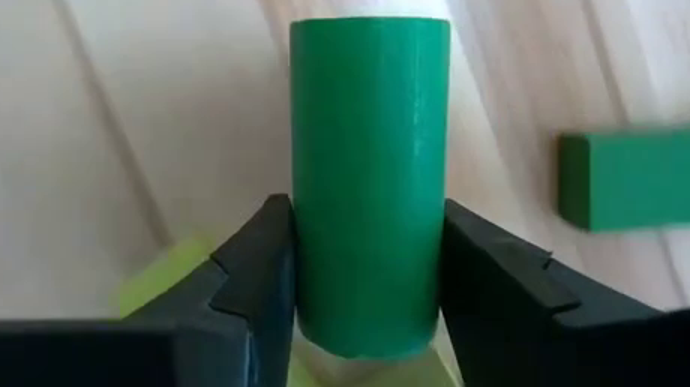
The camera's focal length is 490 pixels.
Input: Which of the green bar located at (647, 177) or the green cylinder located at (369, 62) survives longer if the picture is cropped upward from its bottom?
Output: the green cylinder
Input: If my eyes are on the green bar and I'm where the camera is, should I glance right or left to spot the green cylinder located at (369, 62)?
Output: left
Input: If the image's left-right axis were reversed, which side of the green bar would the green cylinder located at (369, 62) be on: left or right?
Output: right
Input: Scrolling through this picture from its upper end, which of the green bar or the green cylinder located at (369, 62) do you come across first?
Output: the green cylinder
